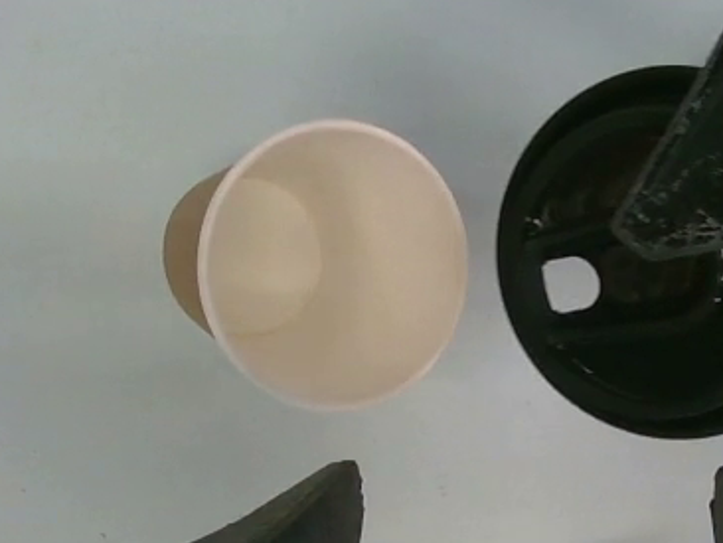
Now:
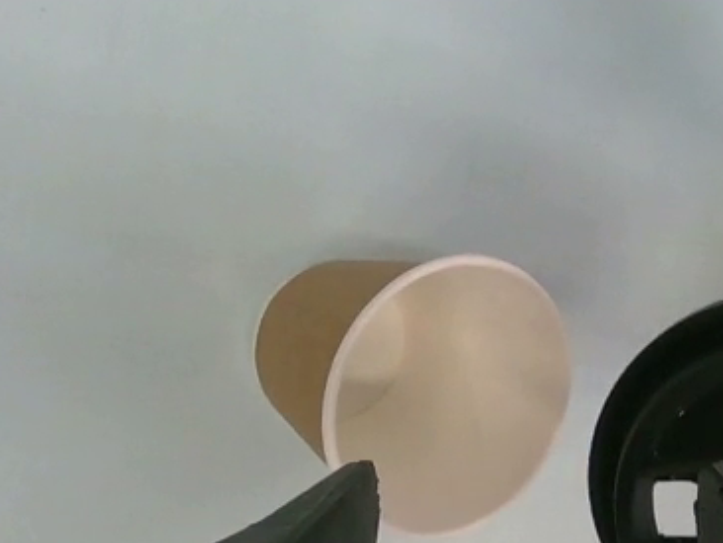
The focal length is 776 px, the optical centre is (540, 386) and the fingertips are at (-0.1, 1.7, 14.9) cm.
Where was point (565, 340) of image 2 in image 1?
[452, 203]
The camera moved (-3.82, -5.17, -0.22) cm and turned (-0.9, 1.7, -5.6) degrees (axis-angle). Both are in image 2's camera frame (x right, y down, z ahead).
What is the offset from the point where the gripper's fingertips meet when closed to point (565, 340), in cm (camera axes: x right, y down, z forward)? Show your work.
In image 1: (452, 203)
Lens distortion: small
Corrected for the turn = (452, 203) rotated by (0.9, -1.7, 5.6) degrees = (447, 181)
Shift in y = 181 - 340 = -159 px
Pixels from centre = 181 - 386 = -205 px
Depth = (focal length * move down - pixels from centre * move ahead) / shift = (776 * (-5.17) - (-205) * (-0.22)) / (-159) = (-4011.92 - 45.1) / (-159) = -4057.02 / (-159) = 25.5 cm
Right of the camera = (x - centre x) * depth / focal length = (565 - 540) * 25.5 / 776 = 0.8 cm
Down from the camera = (y - centre y) * depth / focal length = (340 - 386) * 25.5 / 776 = -1.5 cm
From the fingertips = (right, down, depth) - fingertips = (0.8, -1.5, 25.5) - (-0.1, 1.7, 14.9) = (0.9, -3.2, 10.6) cm
Between the fingers? no
